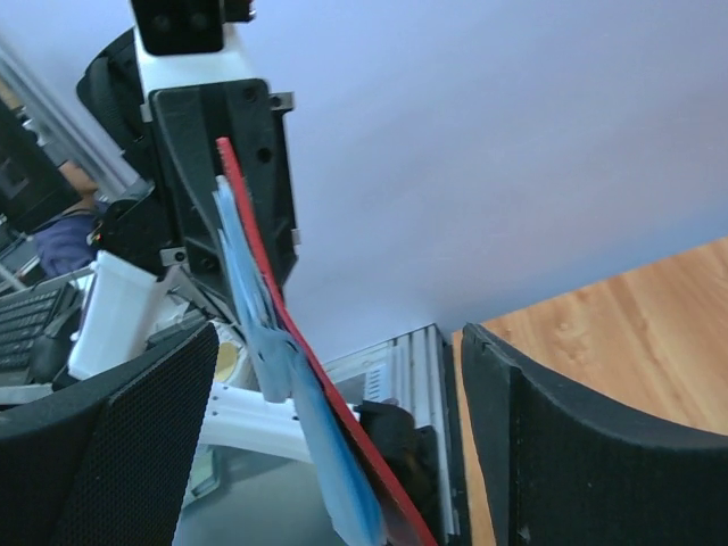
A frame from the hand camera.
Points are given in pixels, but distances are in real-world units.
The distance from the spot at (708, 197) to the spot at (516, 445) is 740 mm.
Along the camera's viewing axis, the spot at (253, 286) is 169 mm out.
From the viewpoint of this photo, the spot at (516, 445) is 99 mm away.
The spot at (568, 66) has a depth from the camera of 596 mm.
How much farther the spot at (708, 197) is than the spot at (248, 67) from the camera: 404 mm.
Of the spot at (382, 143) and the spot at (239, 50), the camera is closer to the spot at (239, 50).
